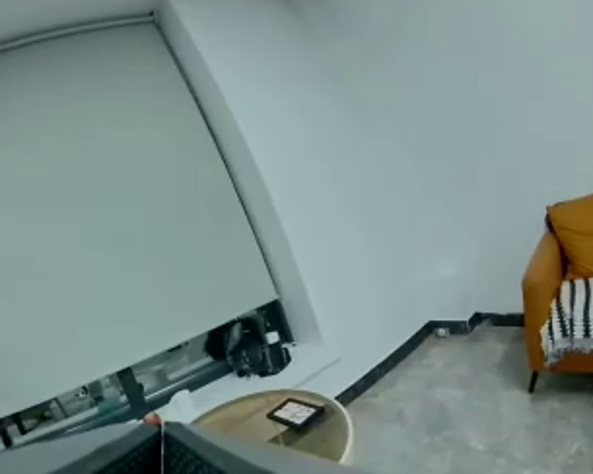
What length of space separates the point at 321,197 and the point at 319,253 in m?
0.30

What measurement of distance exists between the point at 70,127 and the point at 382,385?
7.039 feet

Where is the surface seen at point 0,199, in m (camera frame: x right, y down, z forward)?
(-1.220, -0.227, 0.841)

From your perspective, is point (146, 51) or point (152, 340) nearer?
point (152, 340)

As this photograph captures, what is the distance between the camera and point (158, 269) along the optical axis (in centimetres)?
121.9

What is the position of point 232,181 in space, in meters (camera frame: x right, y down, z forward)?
(-0.328, -0.302, 1.572)

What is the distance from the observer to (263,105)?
156.2 centimetres

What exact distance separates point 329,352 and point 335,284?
1.127 ft

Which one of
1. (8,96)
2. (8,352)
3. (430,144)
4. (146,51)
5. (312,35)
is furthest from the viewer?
(312,35)

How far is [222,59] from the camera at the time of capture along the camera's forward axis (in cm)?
149.1

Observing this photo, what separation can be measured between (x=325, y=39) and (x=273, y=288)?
1739mm

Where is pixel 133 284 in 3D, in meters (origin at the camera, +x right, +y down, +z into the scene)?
(-0.698, 0.200, 1.132)

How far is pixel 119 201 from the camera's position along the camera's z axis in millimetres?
1176

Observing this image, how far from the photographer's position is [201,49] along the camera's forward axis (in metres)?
1.43

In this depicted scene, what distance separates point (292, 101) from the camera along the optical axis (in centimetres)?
169.7

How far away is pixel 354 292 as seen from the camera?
1.65 m

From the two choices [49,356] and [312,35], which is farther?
[312,35]

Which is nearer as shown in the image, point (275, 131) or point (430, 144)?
point (275, 131)

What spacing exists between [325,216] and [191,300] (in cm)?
81.5

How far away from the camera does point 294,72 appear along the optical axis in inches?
70.11

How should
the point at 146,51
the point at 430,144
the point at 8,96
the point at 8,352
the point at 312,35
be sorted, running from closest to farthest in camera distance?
the point at 8,352
the point at 8,96
the point at 146,51
the point at 430,144
the point at 312,35

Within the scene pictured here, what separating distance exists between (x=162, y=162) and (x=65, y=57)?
0.84 meters

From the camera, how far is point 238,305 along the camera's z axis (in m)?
1.43
